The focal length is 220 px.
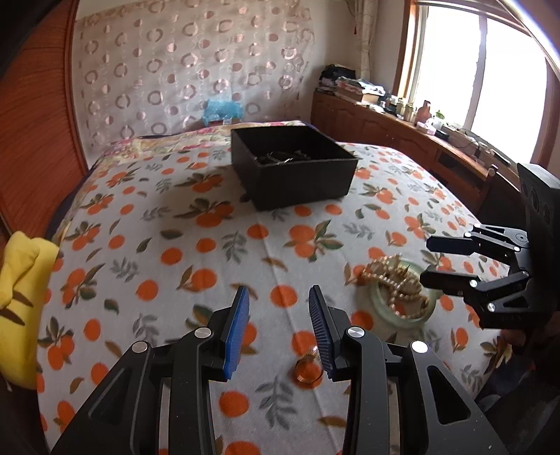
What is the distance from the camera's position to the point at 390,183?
1.063 feet

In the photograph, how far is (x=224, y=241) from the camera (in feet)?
0.656

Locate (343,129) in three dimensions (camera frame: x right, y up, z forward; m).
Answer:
(0.588, 0.999, 1.735)

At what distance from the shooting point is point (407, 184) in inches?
13.15

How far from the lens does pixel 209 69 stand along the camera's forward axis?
142.7 cm

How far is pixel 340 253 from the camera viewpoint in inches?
8.03

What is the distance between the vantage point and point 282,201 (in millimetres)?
236

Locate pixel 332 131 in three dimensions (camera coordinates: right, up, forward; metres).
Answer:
(0.518, 1.051, 1.883)

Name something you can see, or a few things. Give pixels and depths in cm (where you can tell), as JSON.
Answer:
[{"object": "wooden cabinet", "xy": [403, 140], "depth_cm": 121.4}, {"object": "small gold ring", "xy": [308, 371]}, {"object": "patterned curtain", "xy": [189, 70], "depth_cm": 135.2}, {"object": "beaded pearl necklace", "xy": [399, 277]}, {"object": "pale green bangle", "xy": [385, 308]}, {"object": "black box", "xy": [294, 168], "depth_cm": 20.9}]

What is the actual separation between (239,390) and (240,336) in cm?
5.8

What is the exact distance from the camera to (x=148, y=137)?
3.766ft

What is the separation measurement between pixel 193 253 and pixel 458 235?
365 millimetres

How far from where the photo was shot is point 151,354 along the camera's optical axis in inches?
2.42

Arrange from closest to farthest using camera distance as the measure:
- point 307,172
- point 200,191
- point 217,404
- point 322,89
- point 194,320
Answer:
point 217,404 → point 194,320 → point 307,172 → point 200,191 → point 322,89

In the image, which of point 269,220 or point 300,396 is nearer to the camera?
point 300,396

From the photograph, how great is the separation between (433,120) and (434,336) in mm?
1719

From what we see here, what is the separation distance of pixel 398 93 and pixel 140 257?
2.213 m

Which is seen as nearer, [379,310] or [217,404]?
[217,404]
